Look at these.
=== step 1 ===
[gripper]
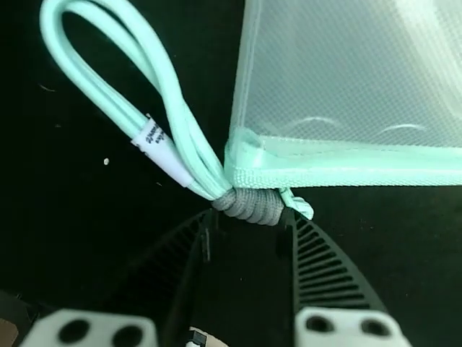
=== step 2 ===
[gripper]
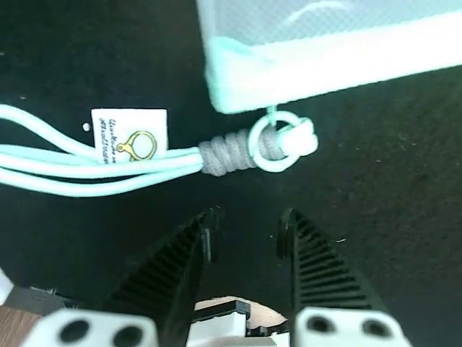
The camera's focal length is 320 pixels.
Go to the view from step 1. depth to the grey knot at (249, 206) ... 0.150 m
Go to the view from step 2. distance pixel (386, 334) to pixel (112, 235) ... 0.150 m
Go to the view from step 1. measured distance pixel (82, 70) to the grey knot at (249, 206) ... 0.088 m
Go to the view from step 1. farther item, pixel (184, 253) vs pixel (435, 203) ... Pixel (435, 203)
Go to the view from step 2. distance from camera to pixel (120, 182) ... 0.149 m
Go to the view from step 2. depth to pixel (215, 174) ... 0.146 m
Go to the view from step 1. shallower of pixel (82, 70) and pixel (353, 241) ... Pixel (82, 70)
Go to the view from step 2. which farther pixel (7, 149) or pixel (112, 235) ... Pixel (112, 235)
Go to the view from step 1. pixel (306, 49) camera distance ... 0.123 m
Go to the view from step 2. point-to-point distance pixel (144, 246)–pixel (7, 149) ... 0.084 m
